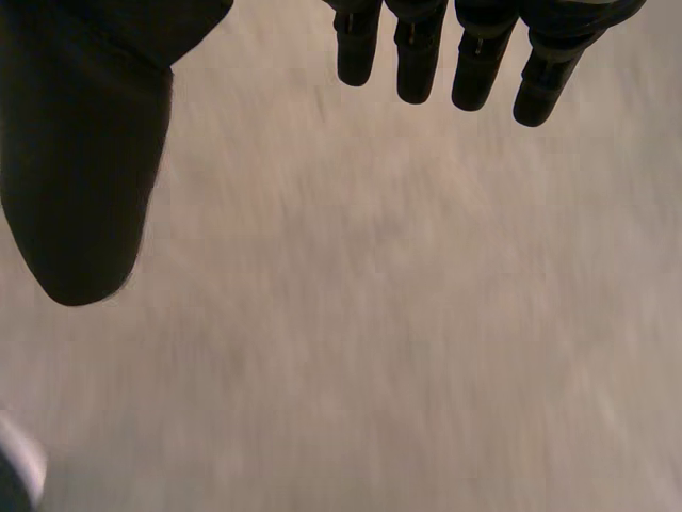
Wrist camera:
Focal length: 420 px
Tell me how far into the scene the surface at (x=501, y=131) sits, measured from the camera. Around 69.1 centimetres.
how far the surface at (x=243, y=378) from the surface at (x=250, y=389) Around 2.2 centimetres.
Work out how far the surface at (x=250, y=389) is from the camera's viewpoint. Around 62.7 centimetres.
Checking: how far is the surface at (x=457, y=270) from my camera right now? Around 69.2 centimetres.
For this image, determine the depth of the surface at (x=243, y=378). Around 62.3 centimetres.
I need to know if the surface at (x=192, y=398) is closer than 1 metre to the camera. Yes.
